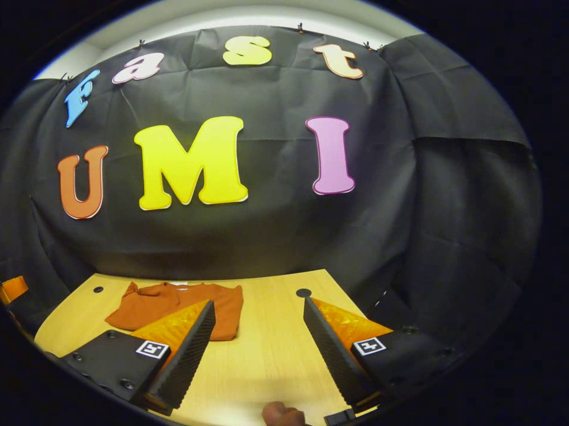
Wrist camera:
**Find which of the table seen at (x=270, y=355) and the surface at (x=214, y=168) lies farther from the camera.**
The farther one is the surface at (x=214, y=168).

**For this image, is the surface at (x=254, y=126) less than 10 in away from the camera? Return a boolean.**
false

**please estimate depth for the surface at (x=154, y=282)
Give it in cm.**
It's about 57.7 cm away.

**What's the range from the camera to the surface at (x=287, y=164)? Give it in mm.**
That's 585 mm.

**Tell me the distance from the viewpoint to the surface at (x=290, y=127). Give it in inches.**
Estimated at 22.3 in.

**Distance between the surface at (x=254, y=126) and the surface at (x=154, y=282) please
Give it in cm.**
The distance is about 75.4 cm.

